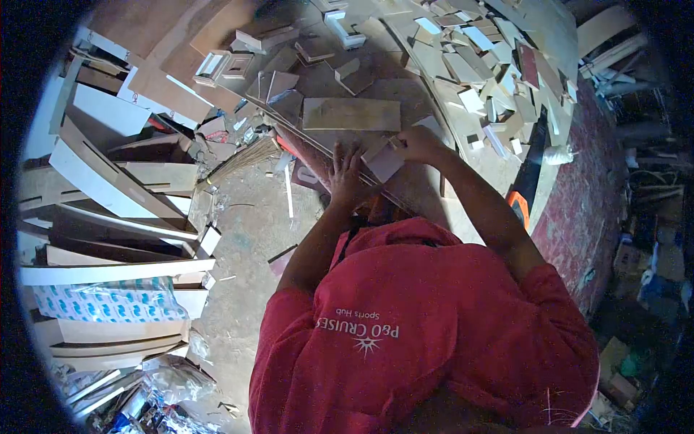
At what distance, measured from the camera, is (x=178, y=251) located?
110.0 cm

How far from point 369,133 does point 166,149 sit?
1.42m

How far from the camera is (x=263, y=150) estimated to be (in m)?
1.18

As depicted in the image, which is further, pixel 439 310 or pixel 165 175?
pixel 165 175

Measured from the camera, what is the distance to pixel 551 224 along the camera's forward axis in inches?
50.62

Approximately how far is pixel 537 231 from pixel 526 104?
1.21 meters

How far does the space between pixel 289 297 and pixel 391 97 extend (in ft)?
1.67

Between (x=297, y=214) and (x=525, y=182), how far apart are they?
44.85 inches

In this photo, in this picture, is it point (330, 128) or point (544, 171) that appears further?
point (544, 171)

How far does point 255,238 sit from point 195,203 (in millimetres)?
504

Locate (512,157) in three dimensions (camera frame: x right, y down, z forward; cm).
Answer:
(46.6, -20.2, 53.5)

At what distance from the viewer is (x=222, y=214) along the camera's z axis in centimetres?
121.1

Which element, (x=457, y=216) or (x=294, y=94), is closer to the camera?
(x=294, y=94)

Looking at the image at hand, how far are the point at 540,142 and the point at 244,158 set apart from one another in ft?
4.81

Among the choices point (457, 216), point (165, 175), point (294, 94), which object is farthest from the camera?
point (165, 175)

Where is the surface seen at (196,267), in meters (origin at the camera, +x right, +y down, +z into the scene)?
(-1.103, 0.290, 1.196)

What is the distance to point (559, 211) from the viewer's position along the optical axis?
1.25m

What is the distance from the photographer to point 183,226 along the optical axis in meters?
1.12

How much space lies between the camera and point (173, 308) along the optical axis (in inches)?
39.56

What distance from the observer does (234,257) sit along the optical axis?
1238 millimetres

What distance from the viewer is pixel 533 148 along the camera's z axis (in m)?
0.54

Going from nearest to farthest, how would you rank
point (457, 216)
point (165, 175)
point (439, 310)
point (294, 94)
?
point (439, 310) < point (294, 94) < point (457, 216) < point (165, 175)

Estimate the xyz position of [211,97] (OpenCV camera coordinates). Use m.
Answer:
(-0.918, -0.790, 0.991)
